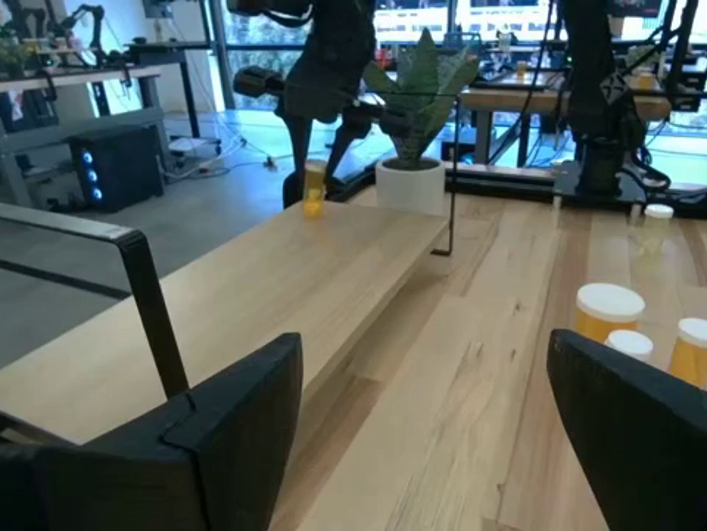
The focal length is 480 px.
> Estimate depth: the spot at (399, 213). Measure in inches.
22 in
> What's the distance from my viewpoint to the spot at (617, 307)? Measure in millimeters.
320 mm
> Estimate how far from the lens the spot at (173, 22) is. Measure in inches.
146 in
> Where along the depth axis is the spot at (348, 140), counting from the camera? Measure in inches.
19 in
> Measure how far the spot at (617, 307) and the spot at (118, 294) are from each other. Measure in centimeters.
226 cm
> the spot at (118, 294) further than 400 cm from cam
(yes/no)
no
